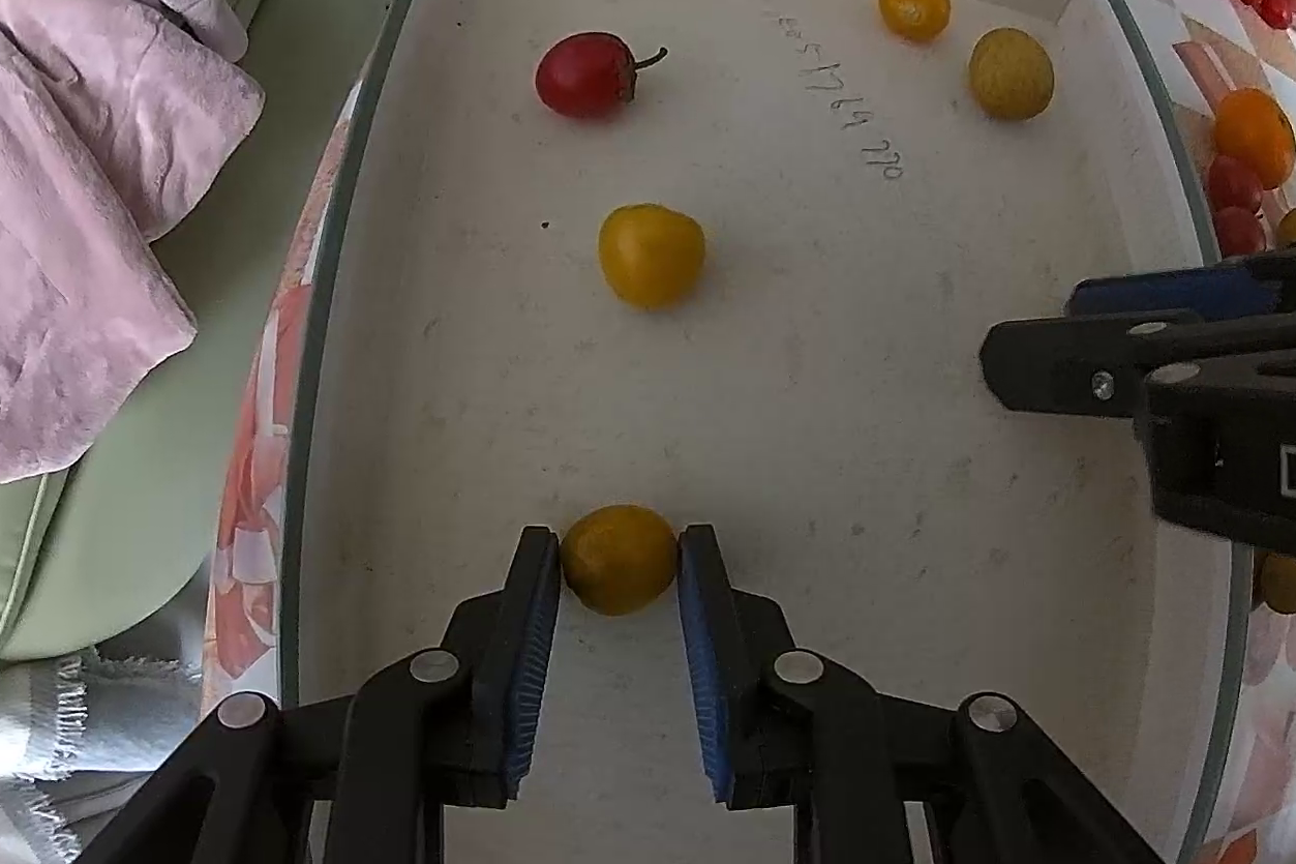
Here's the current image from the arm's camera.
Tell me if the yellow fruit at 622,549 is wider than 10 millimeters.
yes
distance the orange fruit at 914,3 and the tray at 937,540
142 millimeters
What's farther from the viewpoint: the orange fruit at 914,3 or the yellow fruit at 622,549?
the orange fruit
